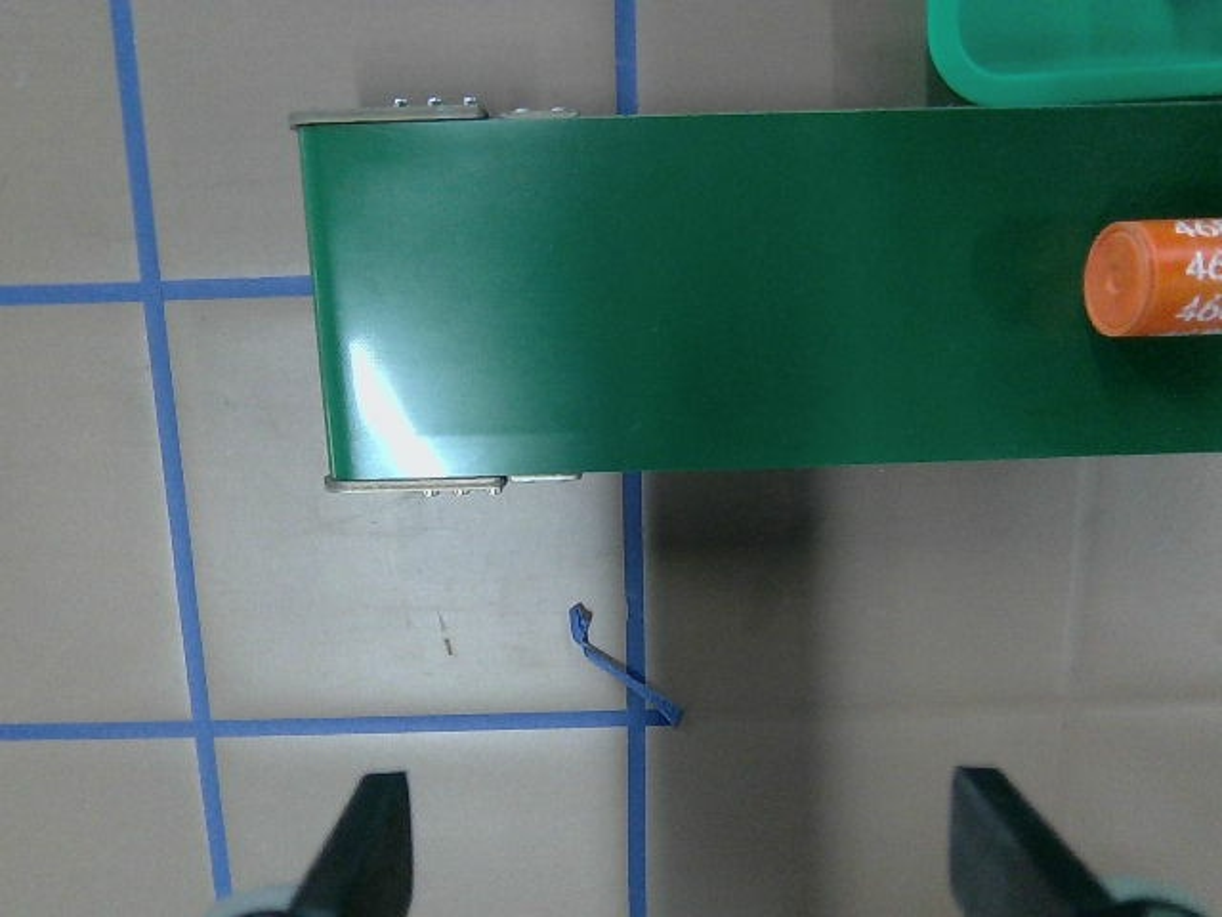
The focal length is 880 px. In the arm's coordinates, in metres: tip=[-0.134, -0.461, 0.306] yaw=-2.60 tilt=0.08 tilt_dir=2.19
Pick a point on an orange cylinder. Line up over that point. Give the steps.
Orange cylinder: at (1152, 281)
Going straight down, the gripper lands at: (635, 462)
Gap right in the picture ≈ 0.190 m
Gap up in the picture ≈ 0.089 m
Picture right, in the arm's axes = (cos(yaw), sin(yaw)) = (cos(-2.60), sin(-2.60)) = (-0.857, -0.516)
Picture up, in the arm's axes = (-sin(yaw), cos(yaw)) = (0.516, -0.857)
Move = gap right · picture right + gap up · picture up = 0.190 · (-0.857, -0.516) + 0.089 · (0.516, -0.857) = (-0.117, -0.174) m
New position = tip + move = (-0.134, -0.461) + (-0.117, -0.174) = (-0.251, -0.635) m
Length of the move = √((-0.117)² + (-0.174)²) = 0.210 m
Lined up to begin with (within 0.02 m)? 0.210 ≥ 0.02, so no
